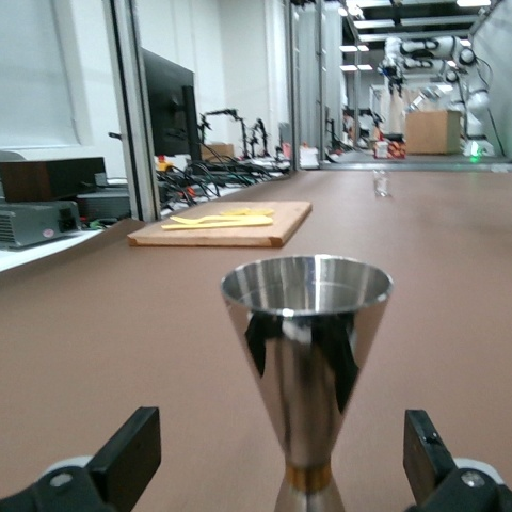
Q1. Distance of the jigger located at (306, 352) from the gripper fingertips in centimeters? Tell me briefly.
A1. About 6.2 centimeters from the jigger located at (306, 352).

